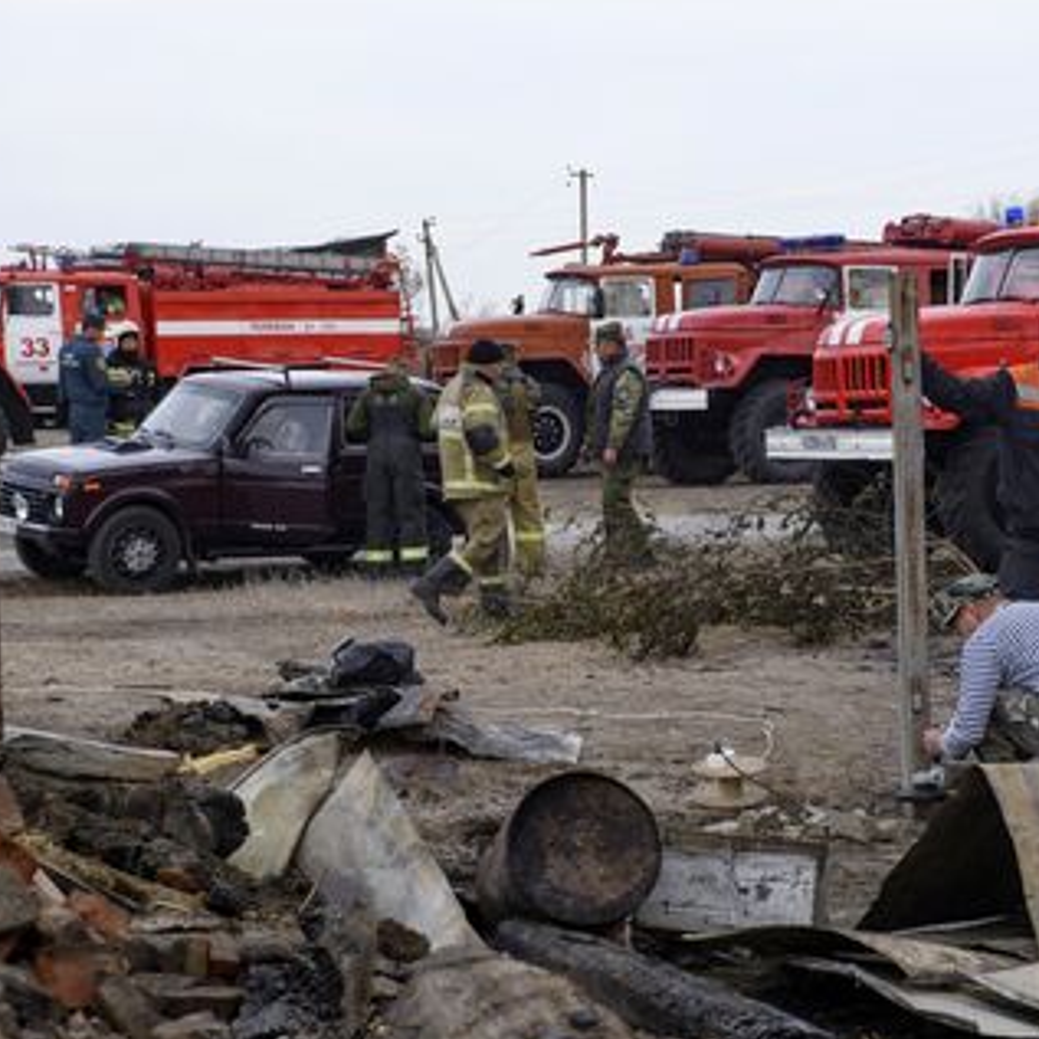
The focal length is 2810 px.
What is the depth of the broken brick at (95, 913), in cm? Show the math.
Opposite edges: (70, 894), (128, 936)
Physical size ≈ 17.8 cm
Size in the image = √((128 - 70)² + (936 - 894)²) = 72 px
Depth = focal length × physical size / size in the image = 2810 × 17.8 / 72 = 694.7 cm
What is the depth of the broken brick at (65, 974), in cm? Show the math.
Opposite edges: (33, 970), (105, 970)
Physical size ≈ 15.9 cm
Size in the image = 105 - 33 = 72 px
Depth = focal length × physical size / size in the image = 2810 × 15.9 / 72 = 620.5 cm
